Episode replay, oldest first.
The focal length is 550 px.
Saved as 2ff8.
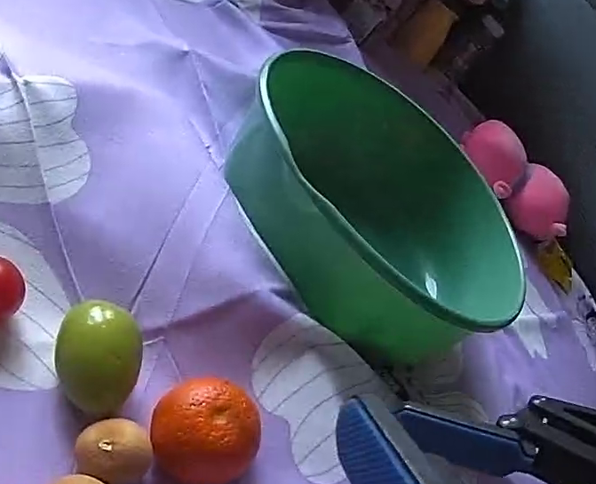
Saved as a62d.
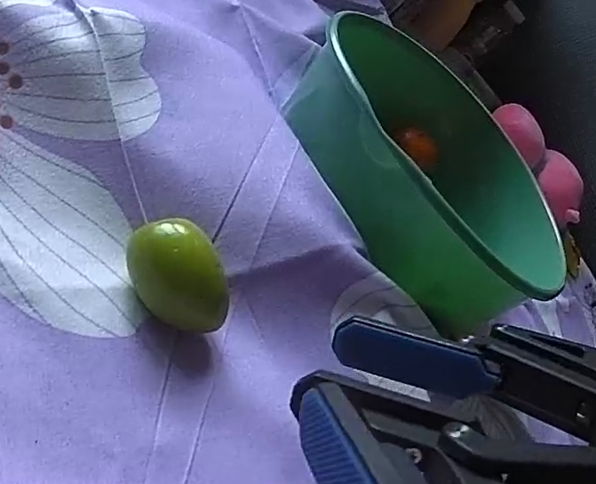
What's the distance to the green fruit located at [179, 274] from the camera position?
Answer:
About 183 mm.
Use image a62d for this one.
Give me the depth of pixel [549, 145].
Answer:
About 795 mm.
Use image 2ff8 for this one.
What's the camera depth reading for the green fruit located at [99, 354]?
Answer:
About 180 mm.
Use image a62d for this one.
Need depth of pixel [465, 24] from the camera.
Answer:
About 812 mm.
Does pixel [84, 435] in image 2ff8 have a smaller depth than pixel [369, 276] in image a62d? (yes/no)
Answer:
Yes.
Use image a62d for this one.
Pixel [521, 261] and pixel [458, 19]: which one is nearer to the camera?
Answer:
Pixel [521, 261].
